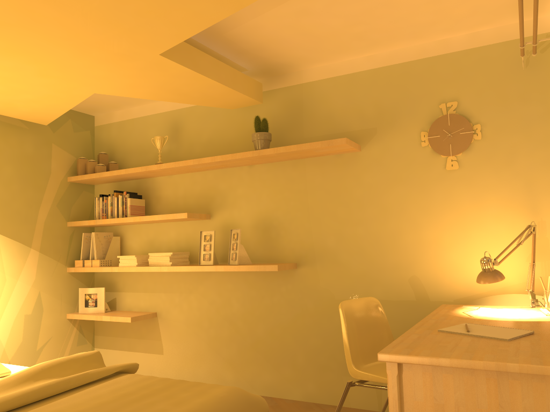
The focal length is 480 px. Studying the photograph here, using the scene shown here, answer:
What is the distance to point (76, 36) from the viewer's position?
7.64 ft

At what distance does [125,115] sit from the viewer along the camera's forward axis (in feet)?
14.3

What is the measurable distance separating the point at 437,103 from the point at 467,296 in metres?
1.23

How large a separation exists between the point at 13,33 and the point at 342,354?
2.70 meters

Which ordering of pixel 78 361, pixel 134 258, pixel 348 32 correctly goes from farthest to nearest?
pixel 134 258, pixel 348 32, pixel 78 361

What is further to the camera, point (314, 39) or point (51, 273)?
point (51, 273)

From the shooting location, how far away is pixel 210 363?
376 centimetres

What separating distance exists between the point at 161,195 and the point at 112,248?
649 mm

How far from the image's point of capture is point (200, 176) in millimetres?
3923

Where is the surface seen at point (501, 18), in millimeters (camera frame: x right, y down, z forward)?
(1338, -1110, 2816)

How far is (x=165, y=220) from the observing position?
3821 millimetres

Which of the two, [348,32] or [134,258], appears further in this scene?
[134,258]

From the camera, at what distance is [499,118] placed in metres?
2.89

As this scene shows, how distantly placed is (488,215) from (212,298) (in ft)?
6.95

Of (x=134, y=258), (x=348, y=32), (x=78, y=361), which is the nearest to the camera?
(x=78, y=361)

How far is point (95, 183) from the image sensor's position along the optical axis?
442 centimetres

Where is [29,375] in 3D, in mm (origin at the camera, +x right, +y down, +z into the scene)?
(-1271, 878, 2469)

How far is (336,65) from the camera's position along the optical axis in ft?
11.2

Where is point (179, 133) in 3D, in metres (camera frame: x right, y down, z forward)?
(-0.82, -0.62, 4.06)

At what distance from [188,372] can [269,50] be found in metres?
2.57

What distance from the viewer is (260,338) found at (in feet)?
11.7

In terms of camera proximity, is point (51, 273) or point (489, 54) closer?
point (489, 54)

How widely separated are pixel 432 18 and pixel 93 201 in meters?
3.29
